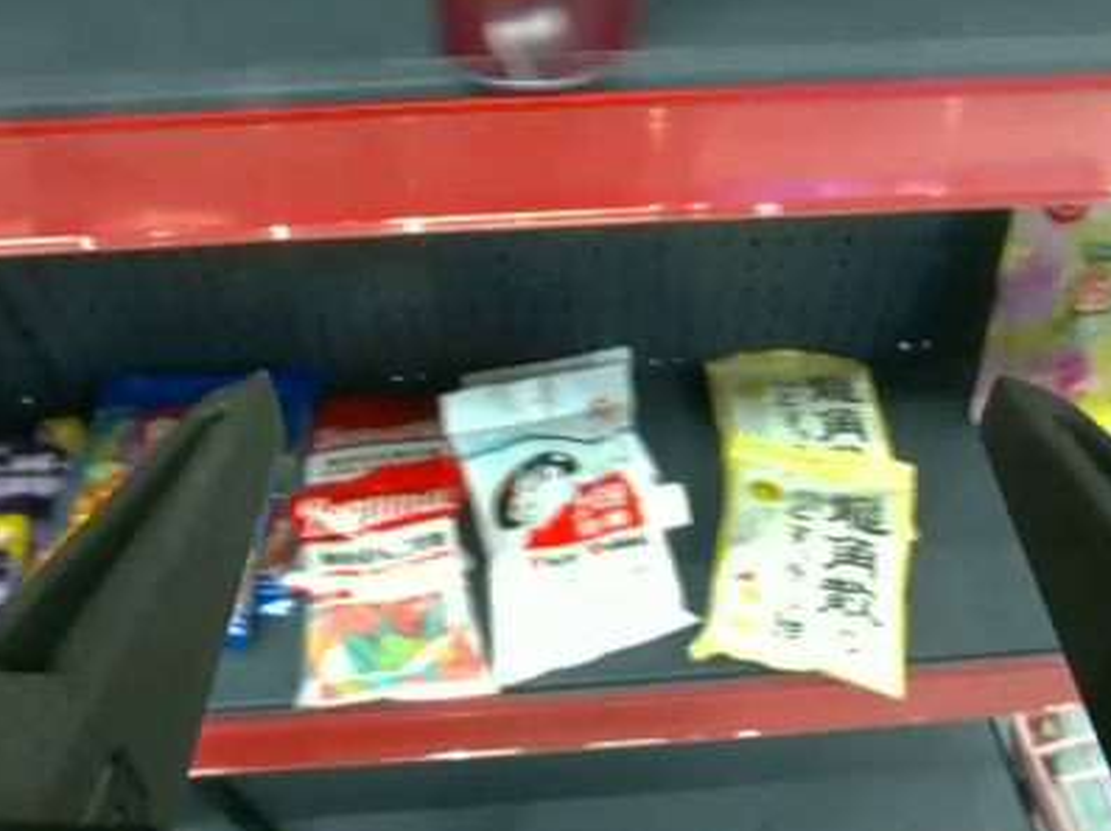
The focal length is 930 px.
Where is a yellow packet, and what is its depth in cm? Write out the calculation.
Position in the image: (818, 507)
Edges: (718, 547), (906, 580)
Apparent span = sqrt((906 - 718)^2 + (580 - 547)^2) = 191 px
Real span ≈ 12.7 cm
Distance = focal length * real span / apparent span = 930 * 12.7 / 191 = 61.8 cm
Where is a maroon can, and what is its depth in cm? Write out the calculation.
Position in the image: (538, 1)
Edges: (437, 11), (633, 11)
Apparent span = 633 - 437 = 196 px
Real span ≈ 6.0 cm
Distance = focal length * real span / apparent span = 930 * 6.0 / 196 = 28.5 cm
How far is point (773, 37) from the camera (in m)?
0.29
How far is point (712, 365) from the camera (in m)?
0.77
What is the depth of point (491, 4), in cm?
27.1
